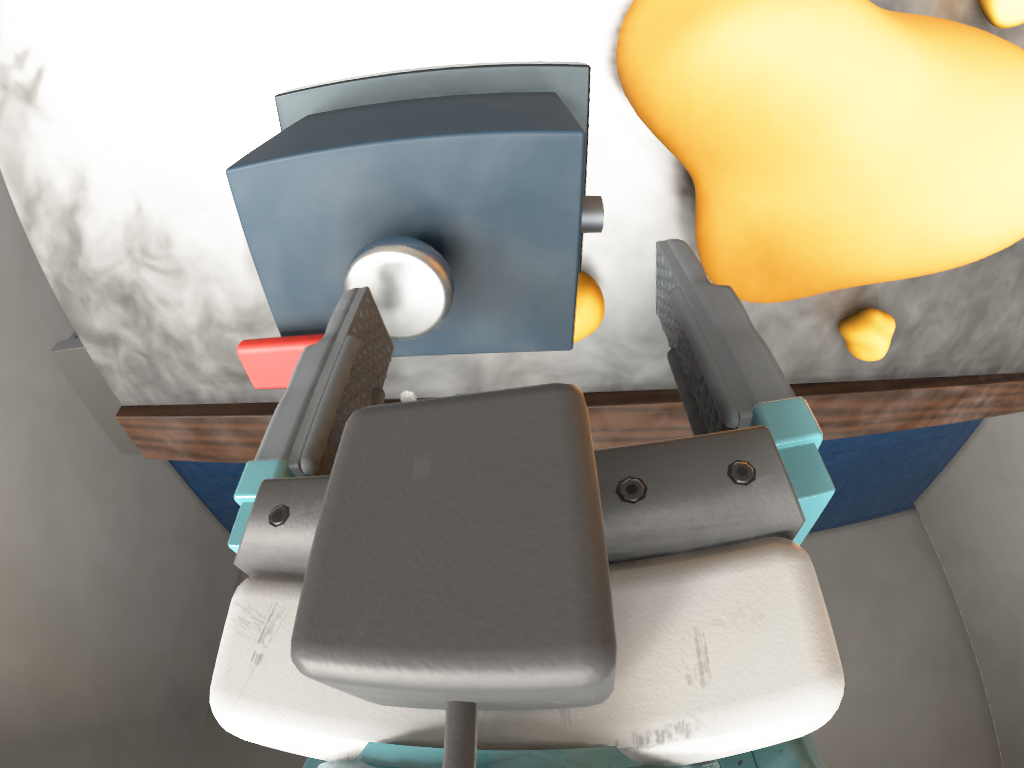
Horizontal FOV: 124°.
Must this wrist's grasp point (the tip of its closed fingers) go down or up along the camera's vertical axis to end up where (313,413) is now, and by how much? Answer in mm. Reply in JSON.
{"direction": "down", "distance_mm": 37}

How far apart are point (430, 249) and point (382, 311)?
3.1 cm

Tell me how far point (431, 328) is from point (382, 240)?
4.0cm

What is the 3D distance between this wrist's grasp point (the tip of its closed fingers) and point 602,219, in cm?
9.5

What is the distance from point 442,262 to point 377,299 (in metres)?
0.03

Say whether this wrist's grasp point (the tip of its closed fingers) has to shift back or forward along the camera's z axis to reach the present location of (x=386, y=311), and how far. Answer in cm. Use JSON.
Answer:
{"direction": "forward", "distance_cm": 2.3}

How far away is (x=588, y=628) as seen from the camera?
0.04 meters

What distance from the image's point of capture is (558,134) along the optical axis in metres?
0.16

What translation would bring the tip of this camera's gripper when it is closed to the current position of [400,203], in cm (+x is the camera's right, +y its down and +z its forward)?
(-4.6, -4.3, 2.2)

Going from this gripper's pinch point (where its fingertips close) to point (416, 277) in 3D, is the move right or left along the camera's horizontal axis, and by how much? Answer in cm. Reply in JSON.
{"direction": "left", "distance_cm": 3.6}

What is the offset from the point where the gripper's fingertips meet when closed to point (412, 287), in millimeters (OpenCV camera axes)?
(-38, -6, 16)

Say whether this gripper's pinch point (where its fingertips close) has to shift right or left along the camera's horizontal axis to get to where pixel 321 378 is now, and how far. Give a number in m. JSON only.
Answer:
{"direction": "left", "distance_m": 0.052}

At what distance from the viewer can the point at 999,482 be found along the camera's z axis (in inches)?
63.18

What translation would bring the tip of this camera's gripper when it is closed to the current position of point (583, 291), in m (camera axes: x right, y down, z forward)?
(0.048, -0.034, 0.163)

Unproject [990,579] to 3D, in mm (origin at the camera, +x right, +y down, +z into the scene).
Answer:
(2796, 1142, 1550)

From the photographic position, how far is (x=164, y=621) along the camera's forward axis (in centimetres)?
152.9

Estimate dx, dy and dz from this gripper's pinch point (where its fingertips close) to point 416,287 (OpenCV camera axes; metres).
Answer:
(-0.037, -0.006, 0.016)

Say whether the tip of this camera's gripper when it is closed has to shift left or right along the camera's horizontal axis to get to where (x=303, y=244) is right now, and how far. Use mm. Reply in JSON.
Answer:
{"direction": "left", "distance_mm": 93}

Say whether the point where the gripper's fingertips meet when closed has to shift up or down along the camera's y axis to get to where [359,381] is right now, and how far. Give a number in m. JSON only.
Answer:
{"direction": "down", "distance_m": 0.029}

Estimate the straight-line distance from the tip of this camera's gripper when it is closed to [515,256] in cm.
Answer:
4.8
